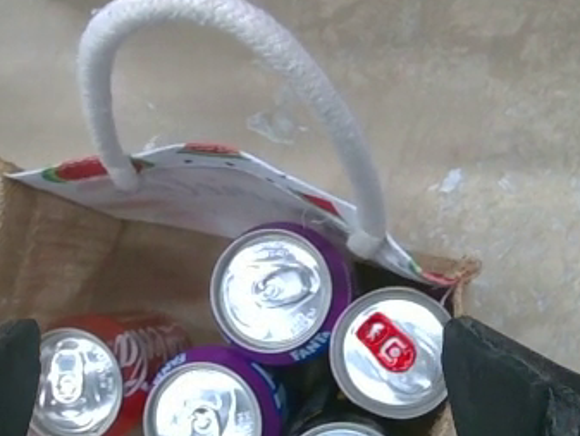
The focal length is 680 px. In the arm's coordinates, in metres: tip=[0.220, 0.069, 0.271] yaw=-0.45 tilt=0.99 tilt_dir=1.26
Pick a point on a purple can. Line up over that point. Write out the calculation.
Purple can: at (281, 280)
Going straight down, the gripper lands at: (312, 322)
Offset right in the image ≈ -0.013 m
Offset up in the image ≈ 0.018 m
Image right, in the arm's axes = (cos(yaw), sin(yaw)) = (cos(-0.45), sin(-0.45)) = (0.900, -0.435)
Image up, in the arm's axes = (-sin(yaw), cos(yaw)) = (0.435, 0.900)
Move = offset right × image right + offset up × image up = -0.013 × (0.900, -0.435) + 0.018 × (0.435, 0.900) = (-0.004, 0.022) m
New position = tip + move = (0.220, 0.069) + (-0.004, 0.022) = (0.216, 0.091) m
Length of the move = √((-0.004)² + 0.022²) = 0.022 m
Lined up already (within 0.02 m)? 0.022 ≥ 0.02, so no
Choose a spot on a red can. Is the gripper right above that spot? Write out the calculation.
Red can: at (102, 357)
Going straight down, the gripper lands at: (312, 322)
Offset right in the image ≈ -0.096 m
Offset up in the image ≈ -0.017 m
Image right, in the arm's axes = (cos(yaw), sin(yaw)) = (cos(-0.45), sin(-0.45)) = (0.900, -0.435)
Image up, in the arm's axes = (-sin(yaw), cos(yaw)) = (0.435, 0.900)
Move = offset right × image right + offset up × image up = -0.096 × (0.900, -0.435) + (-0.017) × (0.435, 0.900) = (-0.094, 0.026) m
New position = tip + move = (0.220, 0.069) + (-0.094, 0.026) = (0.126, 0.095) m
Length of the move = √((-0.094)² + 0.026²) = 0.098 m
Lined up (within 0.02 m)? 0.098 ≥ 0.02, so no
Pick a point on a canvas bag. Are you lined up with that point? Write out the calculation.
Canvas bag: at (117, 231)
Going straight down, the gripper lands at: (312, 322)
Offset right in the image ≈ -0.130 m
Offset up in the image ≈ 0.054 m
Image right, in the arm's axes = (cos(yaw), sin(yaw)) = (cos(-0.45), sin(-0.45)) = (0.900, -0.435)
Image up, in the arm's axes = (-sin(yaw), cos(yaw)) = (0.435, 0.900)
Move = offset right × image right + offset up × image up = -0.130 × (0.900, -0.435) + 0.054 × (0.435, 0.900) = (-0.094, 0.105) m
New position = tip + move = (0.220, 0.069) + (-0.094, 0.105) = (0.126, 0.174) m
Length of the move = √((-0.094)² + 0.105²) = 0.141 m
Lined up (within 0.02 m)? 0.141 ≥ 0.02, so no
